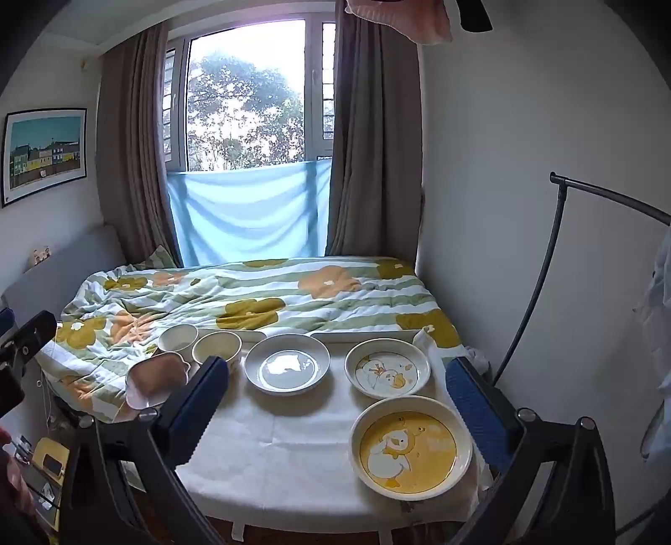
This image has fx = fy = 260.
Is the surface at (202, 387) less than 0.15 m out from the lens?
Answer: Yes
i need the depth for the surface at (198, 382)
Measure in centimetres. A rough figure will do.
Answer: Looks like 8 cm.
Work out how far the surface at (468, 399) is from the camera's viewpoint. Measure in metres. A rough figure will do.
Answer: Maybe 0.08 m.
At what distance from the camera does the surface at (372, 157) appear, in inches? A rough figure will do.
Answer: I'd say 58 in.
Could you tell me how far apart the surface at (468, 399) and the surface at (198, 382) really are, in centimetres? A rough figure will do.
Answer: ~11 cm
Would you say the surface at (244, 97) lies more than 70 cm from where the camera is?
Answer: Yes
